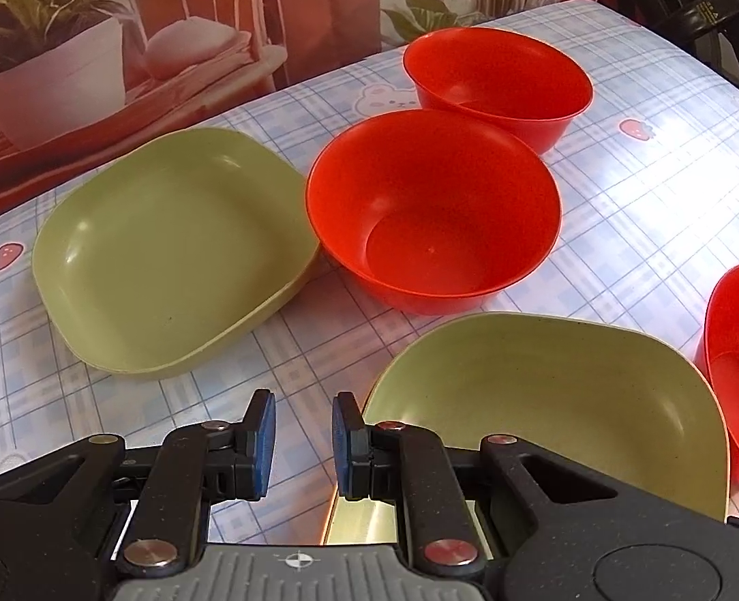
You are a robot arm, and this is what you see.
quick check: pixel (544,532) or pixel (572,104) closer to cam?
Pixel (544,532), it seems.
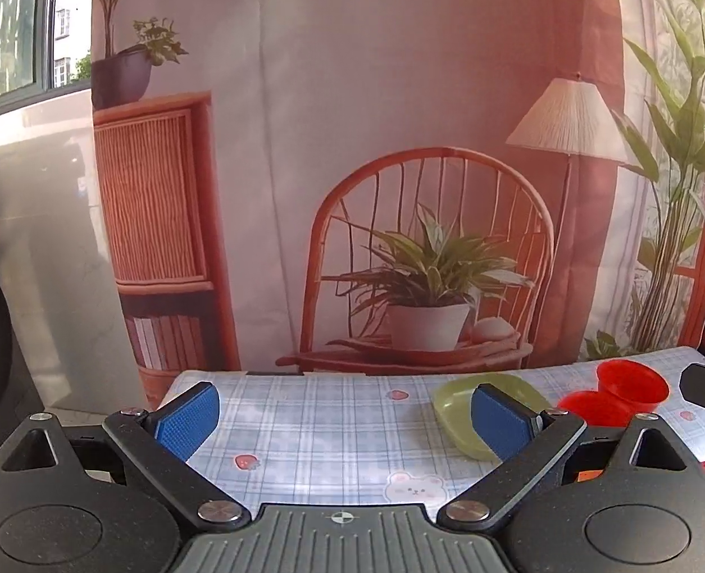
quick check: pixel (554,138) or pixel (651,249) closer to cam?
Pixel (554,138), it seems.
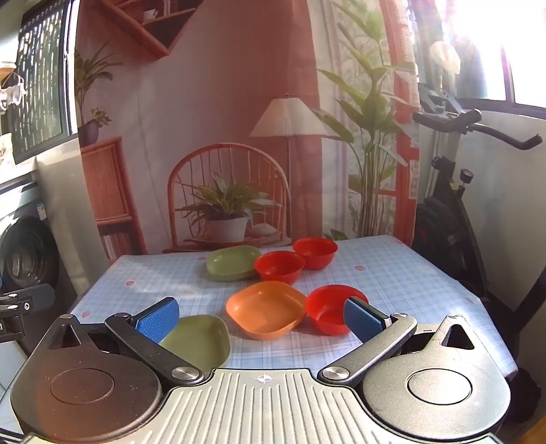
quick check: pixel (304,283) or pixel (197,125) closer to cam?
Pixel (304,283), it seems.
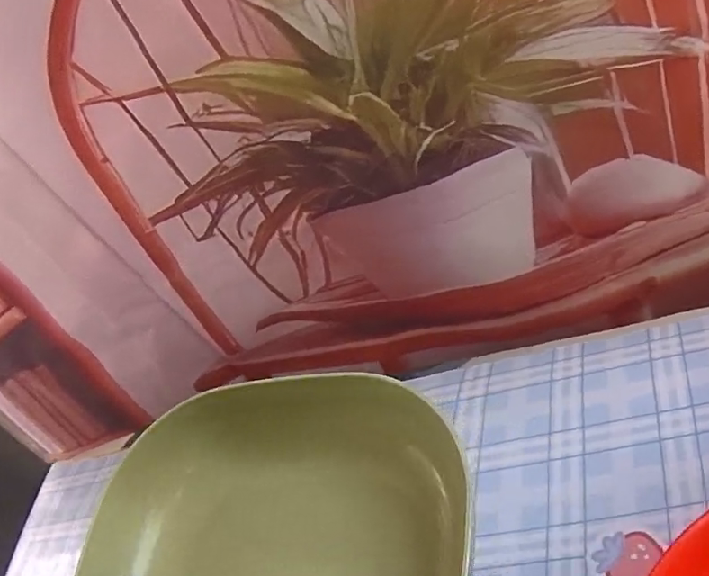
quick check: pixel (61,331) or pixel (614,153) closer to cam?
Pixel (614,153), it seems.
